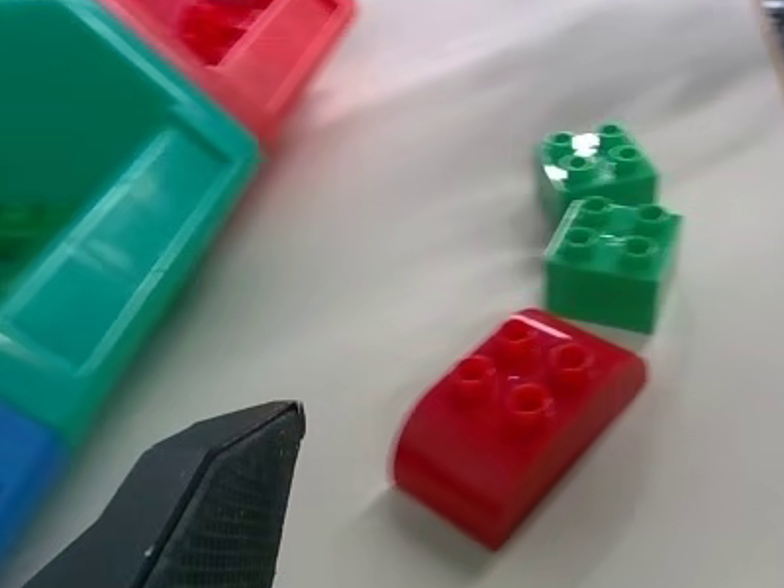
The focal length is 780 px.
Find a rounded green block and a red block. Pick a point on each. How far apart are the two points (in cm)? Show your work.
Rounded green block: pixel (20, 304), depth ~ 16.7 cm
Red block: pixel (512, 416), depth ~ 16.6 cm
Difference in the image plane ~ 10.9 cm
Depth difference = 16.7 - 16.6 = 0.1 cm
Distance = sqrt(difference in the image plane**2 + depth difference**2) = sqrt(10.9**2 + 0.1**2) = 10.9 cm
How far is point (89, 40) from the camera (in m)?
0.221
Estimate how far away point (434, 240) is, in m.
0.253
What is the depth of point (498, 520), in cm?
16.3
